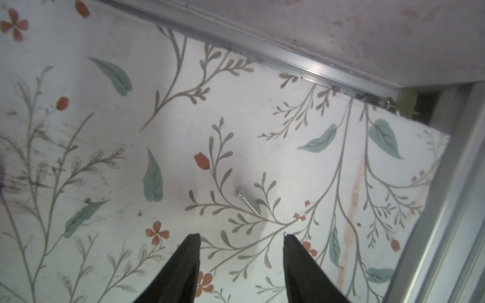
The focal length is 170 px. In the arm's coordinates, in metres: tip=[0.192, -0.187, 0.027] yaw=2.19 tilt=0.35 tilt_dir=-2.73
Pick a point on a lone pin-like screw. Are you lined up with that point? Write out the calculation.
Lone pin-like screw: at (246, 199)
Going straight down, the gripper lands at: (239, 224)
Gap right in the picture ≈ 0.004 m
Gap up in the picture ≈ 0.017 m
Picture right, in the arm's axes = (cos(yaw), sin(yaw)) = (cos(2.19), sin(2.19)) = (-0.580, 0.814)
Picture up, in the arm's axes = (-sin(yaw), cos(yaw)) = (-0.814, -0.580)
Move = gap right · picture right + gap up · picture up = 0.004 · (-0.580, 0.814) + 0.017 · (-0.814, -0.580) = (-0.016, -0.007) m
New position = tip + move = (0.192, -0.187) + (-0.016, -0.007) = (0.176, -0.194) m
Length of the move = √((-0.016)² + (-0.007)²) = 0.017 m
Lined up (within 0.02 m)? 0.017 < 0.02, so yes
